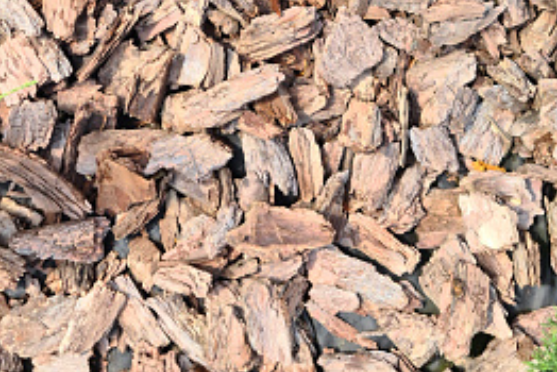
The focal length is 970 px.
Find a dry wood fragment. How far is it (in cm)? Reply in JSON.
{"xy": [462, 298], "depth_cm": 50.9}
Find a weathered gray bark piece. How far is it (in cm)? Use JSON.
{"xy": [220, 100], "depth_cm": 50.8}
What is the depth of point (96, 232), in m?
0.501
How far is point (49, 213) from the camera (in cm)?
50.1
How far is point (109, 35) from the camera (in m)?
0.508
